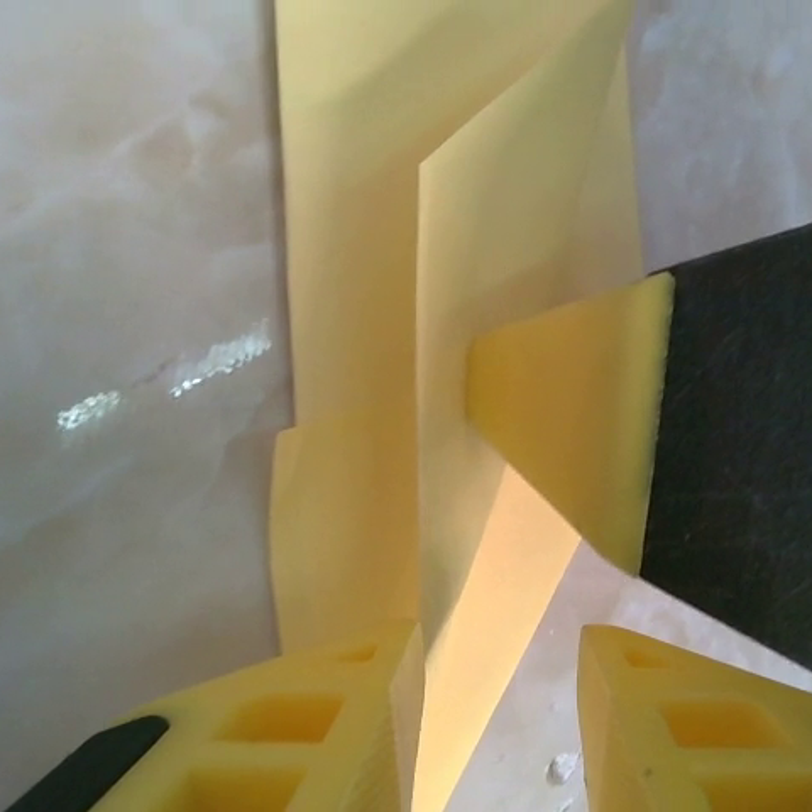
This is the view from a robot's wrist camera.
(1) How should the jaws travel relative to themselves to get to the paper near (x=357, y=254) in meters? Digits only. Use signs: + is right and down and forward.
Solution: [-0.026, -0.046, +0.046]
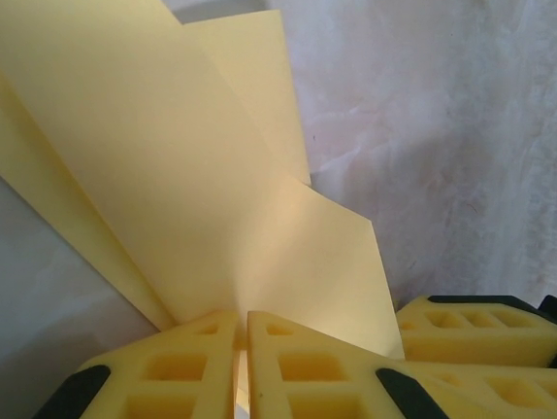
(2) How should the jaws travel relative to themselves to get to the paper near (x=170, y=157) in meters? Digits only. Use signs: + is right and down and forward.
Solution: [-0.015, -0.044, +0.002]
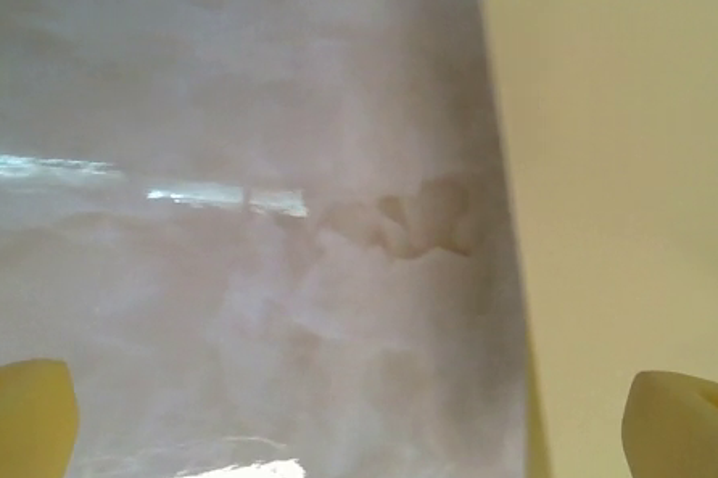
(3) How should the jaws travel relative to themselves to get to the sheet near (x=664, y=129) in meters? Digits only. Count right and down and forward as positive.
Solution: [+0.079, -0.010, +0.079]
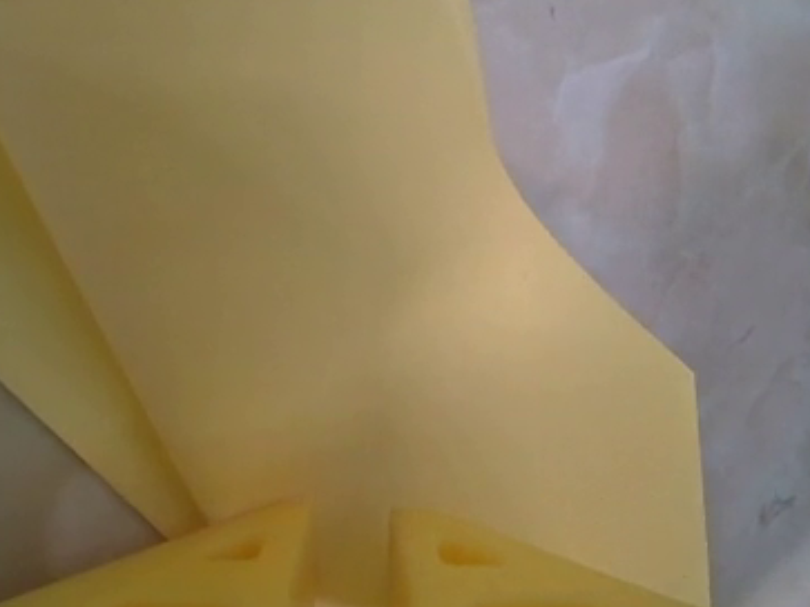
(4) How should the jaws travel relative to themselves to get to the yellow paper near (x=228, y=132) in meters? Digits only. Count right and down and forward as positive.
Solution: [-0.012, -0.044, +0.007]
